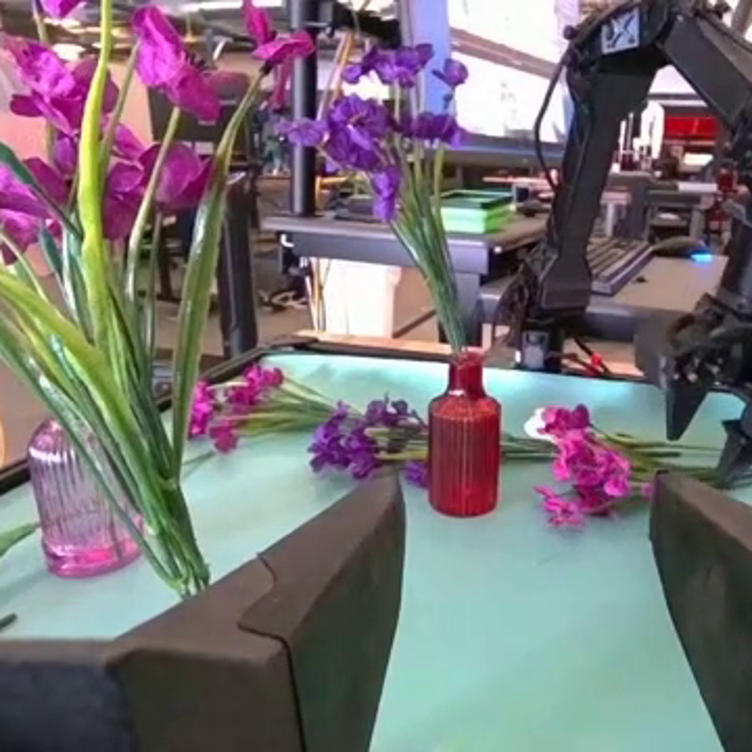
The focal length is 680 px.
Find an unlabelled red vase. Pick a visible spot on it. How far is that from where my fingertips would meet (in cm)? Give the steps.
Where the fingertips would meet: pixel (534, 500), depth: about 11.0 cm
Unlabelled red vase: pixel (462, 410), depth: about 52.4 cm
Ahead = object depth - fingertip depth = 52.4 - 11.0 = 41.4 cm
Right of the fingertips: about -1.7 cm
Down from the fingertips: about 0.3 cm
Total distance = sqrt(ahead^2 + right^2 + down^2) = sqrt(41.4^2 + (-1.7)^2 + 0.3^2) = 41.4 cm
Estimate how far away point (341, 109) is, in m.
0.263
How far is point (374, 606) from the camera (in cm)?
8.4
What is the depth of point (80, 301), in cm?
18.2
